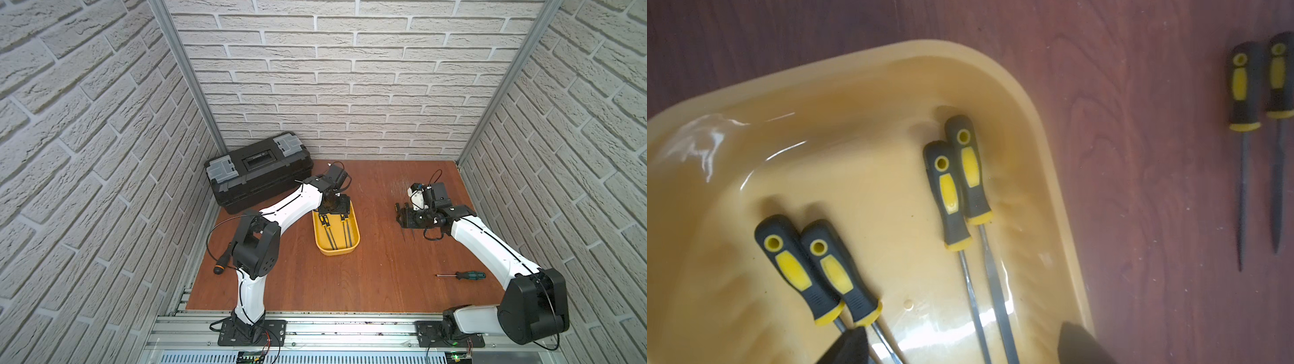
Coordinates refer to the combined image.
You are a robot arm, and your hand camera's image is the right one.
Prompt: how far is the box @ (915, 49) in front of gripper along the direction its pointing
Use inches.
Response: 2.3 inches along the approach axis.

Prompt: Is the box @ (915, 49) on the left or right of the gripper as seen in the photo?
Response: Hmm, left.

